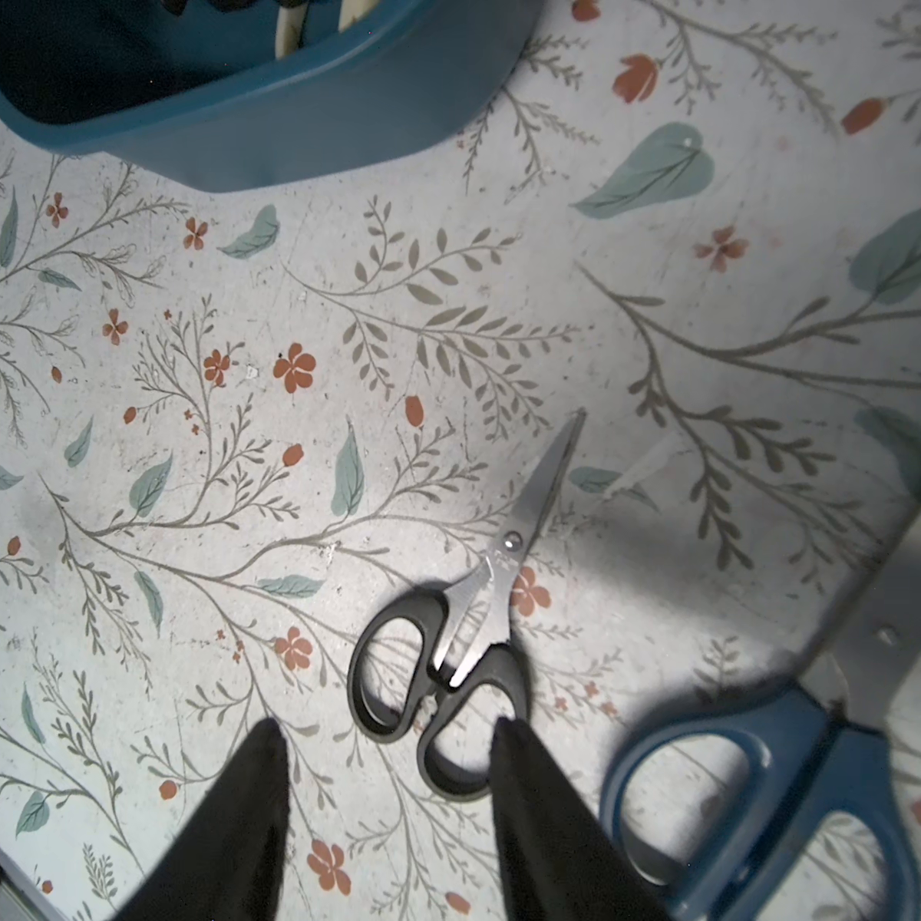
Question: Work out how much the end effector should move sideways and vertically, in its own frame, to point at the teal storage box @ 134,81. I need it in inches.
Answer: Left: 4 inches, then up: 5 inches

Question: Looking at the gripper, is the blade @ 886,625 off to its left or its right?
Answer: Right

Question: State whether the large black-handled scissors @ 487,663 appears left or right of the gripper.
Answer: Right

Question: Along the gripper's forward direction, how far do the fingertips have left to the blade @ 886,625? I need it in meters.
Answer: About 0.03 meters

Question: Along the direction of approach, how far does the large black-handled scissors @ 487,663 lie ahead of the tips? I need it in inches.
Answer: About 2 inches

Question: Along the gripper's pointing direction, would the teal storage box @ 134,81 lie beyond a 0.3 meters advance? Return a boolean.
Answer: False

